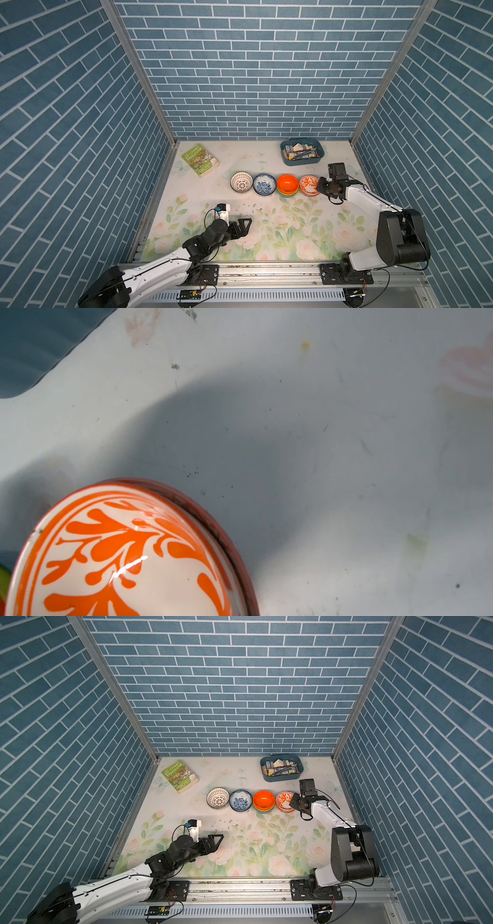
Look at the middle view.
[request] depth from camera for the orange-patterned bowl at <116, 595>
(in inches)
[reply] The depth is 4.8 in.
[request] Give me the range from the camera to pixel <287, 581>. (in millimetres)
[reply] I'd say 149 mm.
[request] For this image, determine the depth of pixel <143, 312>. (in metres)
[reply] Approximately 0.184 m.
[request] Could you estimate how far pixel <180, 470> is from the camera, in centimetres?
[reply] It's about 16.7 cm away.
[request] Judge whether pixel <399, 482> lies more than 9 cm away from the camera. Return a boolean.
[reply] True
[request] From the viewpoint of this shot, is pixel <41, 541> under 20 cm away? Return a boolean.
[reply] True
